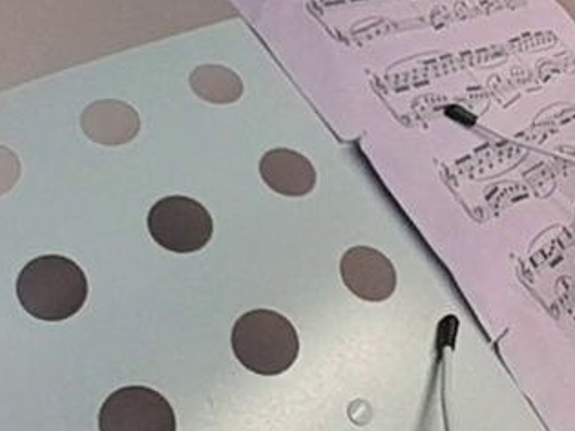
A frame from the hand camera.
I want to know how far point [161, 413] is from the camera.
152 mm.
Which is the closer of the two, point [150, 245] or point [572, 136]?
Point [150, 245].
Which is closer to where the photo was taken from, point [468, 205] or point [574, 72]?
Point [468, 205].
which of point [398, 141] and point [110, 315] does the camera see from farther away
Point [398, 141].
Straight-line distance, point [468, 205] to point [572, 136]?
86 mm.
